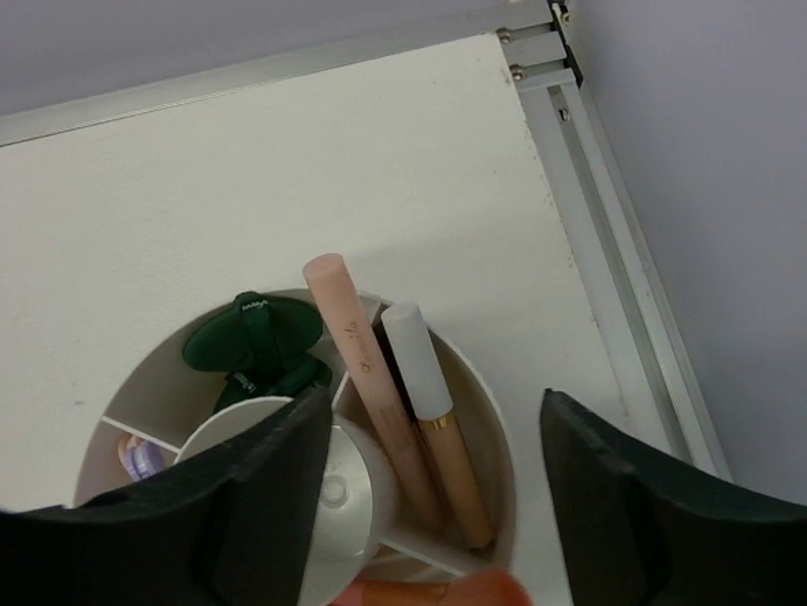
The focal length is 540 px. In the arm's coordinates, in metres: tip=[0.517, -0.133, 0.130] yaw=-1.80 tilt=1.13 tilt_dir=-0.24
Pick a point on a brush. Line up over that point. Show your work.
Brush: pixel (465, 602)
Spot straight below the gripper: (434, 413)
Offset right in the image ≈ 0.009 m
Offset up in the image ≈ -0.054 m
Image right, in the arm's axes = (cos(yaw), sin(yaw)) = (cos(-1.80), sin(-1.80)) = (-0.227, -0.974)
Image up, in the arm's axes = (-sin(yaw), cos(yaw)) = (0.974, -0.227)
Move = offset right × image right + offset up × image up = 0.009 × (-0.227, -0.974) + (-0.054) × (0.974, -0.227) = (-0.055, 0.003) m
Goal = tip + move = (0.517, -0.133) + (-0.055, 0.003) = (0.462, -0.130) m
Distance to move = √((-0.055)² + 0.003²) = 0.055 m
Lined up to begin with (within 0.02 m)? 0.055 ≥ 0.02, so no
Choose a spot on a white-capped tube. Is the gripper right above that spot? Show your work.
White-capped tube: pixel (435, 438)
Spot straight below the gripper: (434, 413)
Offset right in the image ≈ 0.001 m
Offset up in the image ≈ -0.007 m
Image right, in the arm's axes = (cos(yaw), sin(yaw)) = (cos(-1.80), sin(-1.80)) = (-0.227, -0.974)
Image up, in the arm's axes = (-sin(yaw), cos(yaw)) = (0.974, -0.227)
Move = offset right × image right + offset up × image up = 0.001 × (-0.227, -0.974) + (-0.007) × (0.974, -0.227) = (-0.007, 0.001) m
Goal = tip + move = (0.517, -0.133) + (-0.007, 0.001) = (0.510, -0.132) m
Distance to move = √((-0.007)² + 0.001²) = 0.007 m
Lined up (within 0.02 m)? 0.007 < 0.02, so yes
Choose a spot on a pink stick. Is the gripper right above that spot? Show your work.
Pink stick: pixel (375, 389)
Spot straight below the gripper: (434, 413)
Offset right in the image ≈ -0.018 m
Offset up in the image ≈ 0.007 m
Image right, in the arm's axes = (cos(yaw), sin(yaw)) = (cos(-1.80), sin(-1.80)) = (-0.227, -0.974)
Image up, in the arm's axes = (-sin(yaw), cos(yaw)) = (0.974, -0.227)
Move = offset right × image right + offset up × image up = -0.018 × (-0.227, -0.974) + 0.007 × (0.974, -0.227) = (0.011, 0.016) m
Goal = tip + move = (0.517, -0.133) + (0.011, 0.016) = (0.528, -0.117) m
Distance to move = √(0.011² + 0.016²) = 0.019 m
Lined up (within 0.02 m)? 0.019 < 0.02, so yes
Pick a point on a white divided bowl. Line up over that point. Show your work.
White divided bowl: pixel (504, 458)
Spot straight below the gripper: (434, 413)
Offset right in the image ≈ 0.024 m
Offset up in the image ≈ -0.014 m
Image right, in the arm's axes = (cos(yaw), sin(yaw)) = (cos(-1.80), sin(-1.80)) = (-0.227, -0.974)
Image up, in the arm's axes = (-sin(yaw), cos(yaw)) = (0.974, -0.227)
Move = offset right × image right + offset up × image up = 0.024 × (-0.227, -0.974) + (-0.014) × (0.974, -0.227) = (-0.019, -0.020) m
Goal = tip + move = (0.517, -0.133) + (-0.019, -0.020) = (0.498, -0.153) m
Distance to move = √((-0.019)² + (-0.020)²) = 0.028 m
Lined up to begin with (within 0.02 m)? 0.028 ≥ 0.02, so no
